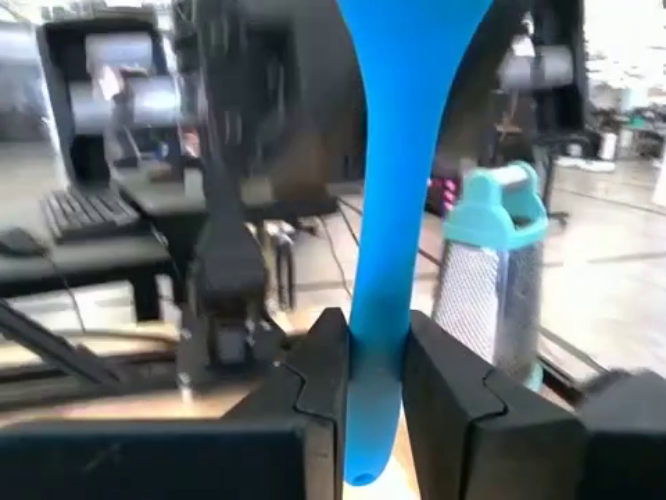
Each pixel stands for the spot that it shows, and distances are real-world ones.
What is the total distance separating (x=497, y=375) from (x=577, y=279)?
3.620 meters

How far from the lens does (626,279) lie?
10.685 ft

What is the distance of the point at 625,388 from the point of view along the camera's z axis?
26.3 centimetres

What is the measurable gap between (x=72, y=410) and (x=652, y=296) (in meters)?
3.480

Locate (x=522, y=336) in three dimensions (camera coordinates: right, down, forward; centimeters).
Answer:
(19.6, 9.0, 46.9)

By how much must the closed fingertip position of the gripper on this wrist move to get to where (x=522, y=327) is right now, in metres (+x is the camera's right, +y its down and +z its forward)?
(0.184, 0.060, 0.355)

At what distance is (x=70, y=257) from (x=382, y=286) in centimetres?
79.6

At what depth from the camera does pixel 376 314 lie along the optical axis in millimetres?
91

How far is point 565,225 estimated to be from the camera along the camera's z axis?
4.645 metres

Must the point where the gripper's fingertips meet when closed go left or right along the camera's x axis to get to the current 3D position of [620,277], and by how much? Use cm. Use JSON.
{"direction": "right", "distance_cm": 210.7}

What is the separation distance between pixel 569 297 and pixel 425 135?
3266mm

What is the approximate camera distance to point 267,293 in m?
0.518

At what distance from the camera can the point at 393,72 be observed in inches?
2.90

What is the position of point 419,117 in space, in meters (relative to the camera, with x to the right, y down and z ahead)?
(0.015, -0.022, 0.076)

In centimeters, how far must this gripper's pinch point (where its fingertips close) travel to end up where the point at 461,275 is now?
35.4

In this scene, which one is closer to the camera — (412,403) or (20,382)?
(412,403)

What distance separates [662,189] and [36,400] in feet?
20.206

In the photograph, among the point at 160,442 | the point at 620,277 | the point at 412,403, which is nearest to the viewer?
the point at 160,442

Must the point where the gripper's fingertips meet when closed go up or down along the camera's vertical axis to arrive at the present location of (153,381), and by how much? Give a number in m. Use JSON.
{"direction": "down", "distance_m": 0.128}

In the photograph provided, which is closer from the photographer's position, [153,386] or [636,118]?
[153,386]

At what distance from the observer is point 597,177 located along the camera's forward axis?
5600 millimetres

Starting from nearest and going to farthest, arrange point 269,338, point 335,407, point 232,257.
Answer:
point 335,407, point 232,257, point 269,338

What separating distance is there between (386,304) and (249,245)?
0.419 metres

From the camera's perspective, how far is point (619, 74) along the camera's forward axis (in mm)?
5023

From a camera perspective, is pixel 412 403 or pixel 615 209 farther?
pixel 615 209

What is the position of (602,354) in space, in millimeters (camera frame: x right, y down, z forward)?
(1367, 531, 2281)

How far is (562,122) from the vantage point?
18.0cm
